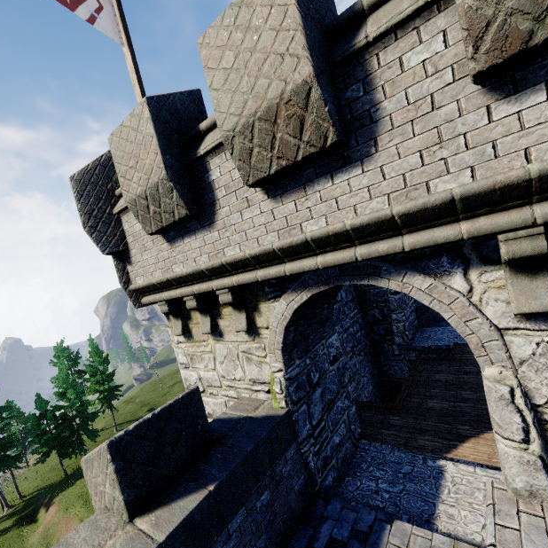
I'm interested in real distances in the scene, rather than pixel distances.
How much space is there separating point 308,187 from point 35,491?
42211 millimetres

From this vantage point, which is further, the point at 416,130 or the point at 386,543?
the point at 386,543

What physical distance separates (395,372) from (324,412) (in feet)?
25.5

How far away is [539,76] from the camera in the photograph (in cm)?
223

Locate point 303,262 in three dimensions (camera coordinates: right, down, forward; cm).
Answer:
(40, -16, 387)

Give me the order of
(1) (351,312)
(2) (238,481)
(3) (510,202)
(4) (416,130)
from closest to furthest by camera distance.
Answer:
(3) (510,202)
(4) (416,130)
(2) (238,481)
(1) (351,312)

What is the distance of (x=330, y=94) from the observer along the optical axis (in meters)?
2.91

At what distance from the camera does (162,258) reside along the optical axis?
18.5 ft

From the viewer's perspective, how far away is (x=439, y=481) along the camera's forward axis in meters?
5.19

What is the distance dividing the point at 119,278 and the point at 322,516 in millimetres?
6104

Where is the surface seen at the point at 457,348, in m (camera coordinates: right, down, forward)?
(6.52, 2.67, 10.08)

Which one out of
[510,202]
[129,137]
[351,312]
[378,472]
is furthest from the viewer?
[351,312]

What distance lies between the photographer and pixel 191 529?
316 centimetres

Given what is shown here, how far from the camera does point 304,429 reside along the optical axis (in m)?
5.03

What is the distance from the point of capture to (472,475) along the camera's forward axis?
5.13 meters

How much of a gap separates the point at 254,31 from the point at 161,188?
2.45m

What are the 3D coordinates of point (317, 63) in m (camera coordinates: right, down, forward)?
(0.43, -2.05, 2.78)

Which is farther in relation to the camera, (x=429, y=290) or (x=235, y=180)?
(x=235, y=180)

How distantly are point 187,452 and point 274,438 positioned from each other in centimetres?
132

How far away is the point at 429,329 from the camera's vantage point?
12.6 m

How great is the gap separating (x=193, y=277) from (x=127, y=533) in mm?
3519

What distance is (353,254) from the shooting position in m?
3.43

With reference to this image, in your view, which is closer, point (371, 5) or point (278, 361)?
point (371, 5)
